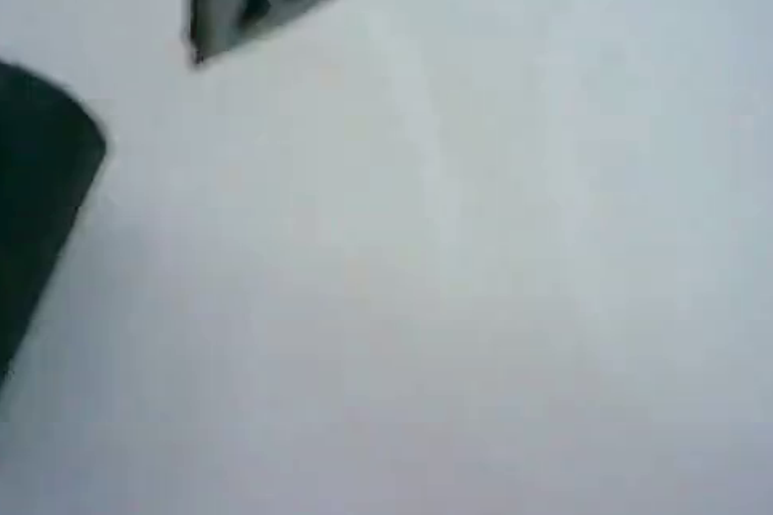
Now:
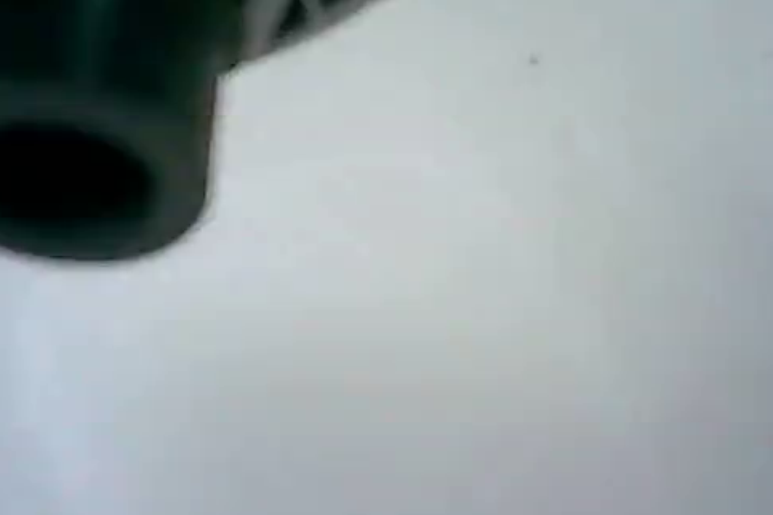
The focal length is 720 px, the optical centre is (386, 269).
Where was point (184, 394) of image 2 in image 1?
[417, 360]
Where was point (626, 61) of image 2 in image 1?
out of view
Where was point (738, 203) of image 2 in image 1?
out of view
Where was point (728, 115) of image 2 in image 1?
out of view
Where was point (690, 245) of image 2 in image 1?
out of view
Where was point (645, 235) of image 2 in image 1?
out of view
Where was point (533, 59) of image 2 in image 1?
out of view
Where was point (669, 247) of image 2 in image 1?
out of view
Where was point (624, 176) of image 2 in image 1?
out of view
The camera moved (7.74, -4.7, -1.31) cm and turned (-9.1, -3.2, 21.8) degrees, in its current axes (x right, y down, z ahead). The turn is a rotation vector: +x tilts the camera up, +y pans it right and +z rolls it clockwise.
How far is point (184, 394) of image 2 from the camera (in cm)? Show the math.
Same point in image 1: (417, 360)
Lens distortion: small
Without the rotation = (417, 360) rotated by (9.1, 3.2, -21.8) degrees = (466, 222)
Disparity in x = 466 - 184 = 282 px
Pixels from centre = 466 - 386 = 80 px
Depth = (focal length * move right - pixels from centre * move ahead) / disparity = (720 * 7.74 - 80 * (-1.31)) / 282 = (5572.8 - (-104.8)) / 282 = 5677.6 / 282 = 20.1 cm
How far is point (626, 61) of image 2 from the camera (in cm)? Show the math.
Same point in image 1: out of view, so can't triangulate
Depth ≈ 16.3 cm
